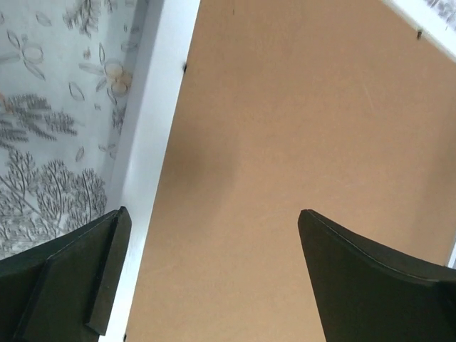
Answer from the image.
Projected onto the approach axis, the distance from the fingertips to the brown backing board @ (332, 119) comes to 98 mm.
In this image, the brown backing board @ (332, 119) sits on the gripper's right.
